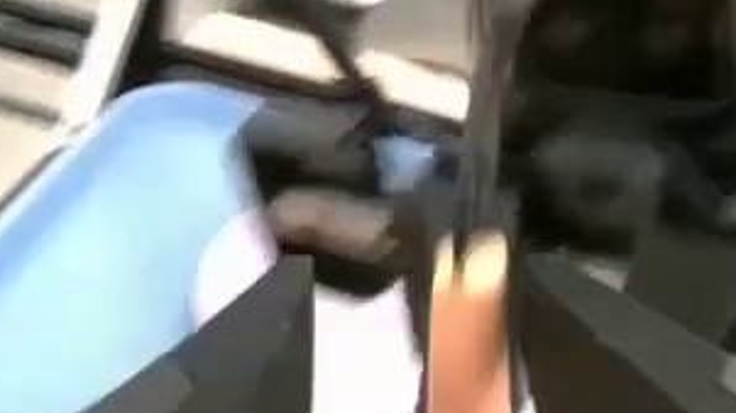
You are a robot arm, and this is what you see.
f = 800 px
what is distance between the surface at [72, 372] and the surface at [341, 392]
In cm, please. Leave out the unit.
14.6

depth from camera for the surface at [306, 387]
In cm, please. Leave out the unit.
9.4

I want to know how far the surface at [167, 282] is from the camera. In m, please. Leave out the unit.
0.490

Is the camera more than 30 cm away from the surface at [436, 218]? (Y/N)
N

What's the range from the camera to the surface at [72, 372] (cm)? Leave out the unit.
42.3

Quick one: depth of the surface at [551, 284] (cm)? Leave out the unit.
9.5

